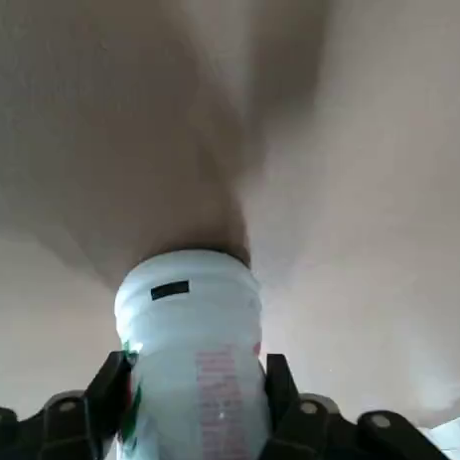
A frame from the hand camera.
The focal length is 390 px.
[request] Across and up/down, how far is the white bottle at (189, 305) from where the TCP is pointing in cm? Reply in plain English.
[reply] 0.3 centimetres to the left and 3.0 centimetres up to line up with the white bottle at (189, 305).
